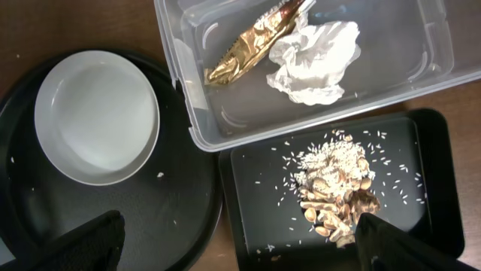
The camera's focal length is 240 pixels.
Where the white napkin at pixel (316, 51) is the reference, is the small black tray at pixel (413, 143) right or left of it in the photo?
A. left
B. right
B

The gold wrapper is where the small black tray at pixel (413, 143) has to end up. Which way does it move, left or right?
A. right
B. left
B

To be placed on the small black tray at pixel (413, 143), does the round tray at pixel (173, 218) have to go down or up in the frame?
A. up
B. down
A

For the round tray at pixel (173, 218) to reach the plate at pixel (98, 117), which vertical direction in the image does it need to move?
A. down
B. up
B

